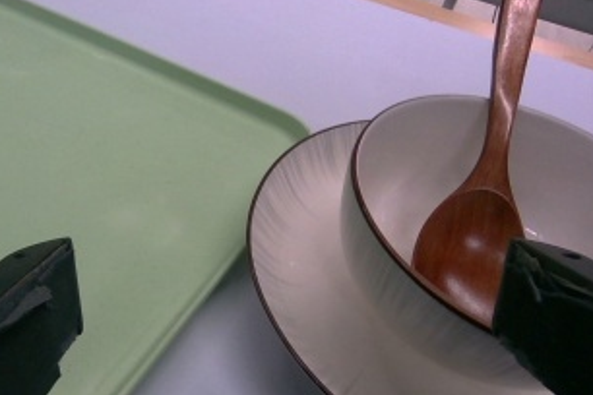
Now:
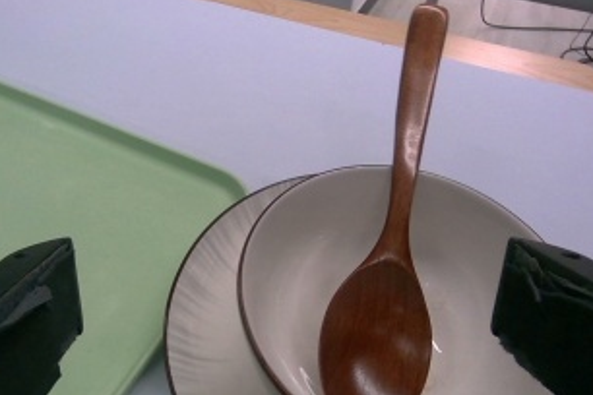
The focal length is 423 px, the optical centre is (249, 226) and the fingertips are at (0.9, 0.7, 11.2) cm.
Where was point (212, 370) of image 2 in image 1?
[290, 292]
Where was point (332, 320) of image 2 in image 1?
[424, 244]
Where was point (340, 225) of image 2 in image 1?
[427, 156]
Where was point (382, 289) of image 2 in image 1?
[477, 217]
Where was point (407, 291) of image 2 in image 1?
[504, 220]
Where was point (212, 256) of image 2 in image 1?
[284, 184]
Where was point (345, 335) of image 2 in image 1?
[436, 261]
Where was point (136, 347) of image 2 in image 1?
[205, 268]
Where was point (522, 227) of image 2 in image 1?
out of view
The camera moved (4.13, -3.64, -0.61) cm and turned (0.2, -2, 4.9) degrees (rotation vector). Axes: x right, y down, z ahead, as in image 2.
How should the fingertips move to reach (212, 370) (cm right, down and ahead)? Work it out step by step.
Same point in image 1: (290, 292)
Lens distortion: small
With the camera's turn undone = (290, 292) rotated by (-0.2, 2, -4.9) degrees = (311, 289)
Disparity in x = 311 − 212 = 99 px
Pixels from centre = 311 − 249 = 62 px
Depth = (focal length × move right − pixels from centre × move ahead) / disparity = (423 × 4.13 − 62 × (-0.61)) / 99 = (1746.99 − (-37.82)) / 99 = 1784.81 / 99 = 18.0 cm
Right of the camera = (x − centre x) × depth / focal length = (212 − 249) × 18.0 / 423 = -1.6 cm
Down from the camera = (y − centre y) × depth / focal length = (370 − 226) × 18.0 / 423 = 6.1 cm
From the fingertips = (right, down, depth) − fingertips = (-1.6, 6.1, 18.0) − (0.9, 0.7, 11.2) = (-2.5, 5.4, 6.8) cm
Between the fingers? no
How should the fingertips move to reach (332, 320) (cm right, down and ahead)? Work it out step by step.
Same point in image 1: (424, 244)
Lens distortion: small
With the camera's turn undone = (424, 244) rotated by (-0.2, 2, -4.9) degrees = (443, 230)
Disparity in x = 443 − 332 = 111 px
Pixels from centre = 443 − 249 = 194 px
Depth = (focal length × move right − pixels from centre × move ahead) / disparity = (423 × 4.13 − 194 × (-0.61)) / 111 = (1746.99 − (-118.34)) / 111 = 1865.33 / 111 = 16.8 cm
Right of the camera = (x − centre x) × depth / focal length = (332 − 249) × 16.8 / 423 = 3.3 cm
Down from the camera = (y − centre y) × depth / focal length = (320 − 226) × 16.8 / 423 = 3.7 cm
From the fingertips = (right, down, depth) − fingertips = (3.3, 3.7, 16.8) − (0.9, 0.7, 11.2) = (2.4, 3.0, 5.6) cm
Between the fingers? no
